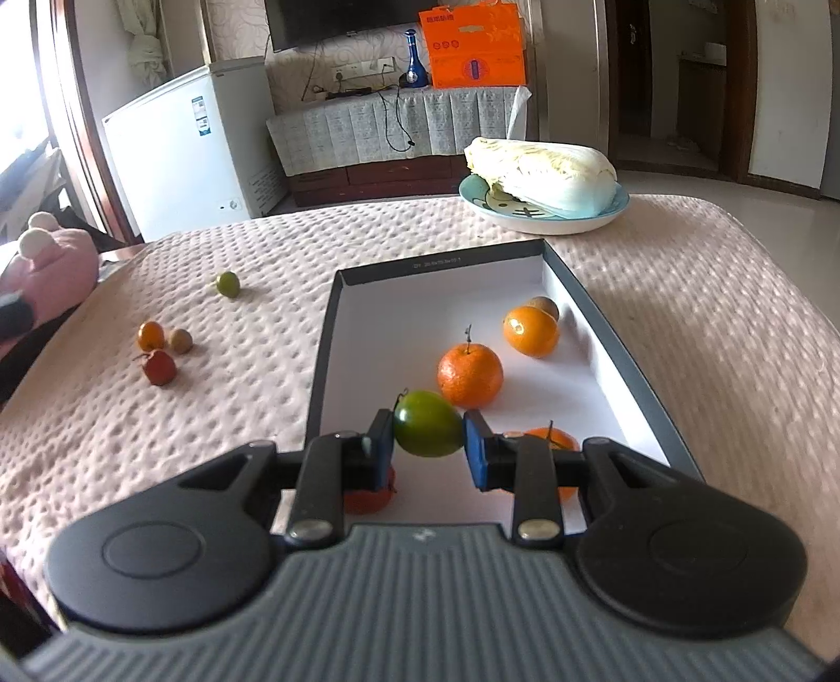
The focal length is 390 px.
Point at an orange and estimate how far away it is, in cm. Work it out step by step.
Position in the image: (529, 328)
Edge pixels: (505, 318), (556, 343)
Apparent size = √((556 − 505)² + (343 − 318)²) = 57 px
Real size ≈ 3.8 cm
Depth = focal length × real size / apparent size = 390 × 3.8 / 57 = 26.0 cm
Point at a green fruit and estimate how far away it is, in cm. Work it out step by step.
Position in the image: (427, 425)
Edge pixels: (428, 391), (428, 456)
Apparent size = 456 − 391 = 65 px
Real size ≈ 2.3 cm
Depth = focal length × real size / apparent size = 390 × 2.3 / 65 = 13.8 cm
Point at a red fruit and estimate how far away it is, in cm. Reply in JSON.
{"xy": [158, 368], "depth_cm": 27.6}
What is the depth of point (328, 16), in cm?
151.5
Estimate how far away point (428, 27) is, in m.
1.27
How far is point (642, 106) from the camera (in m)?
2.51
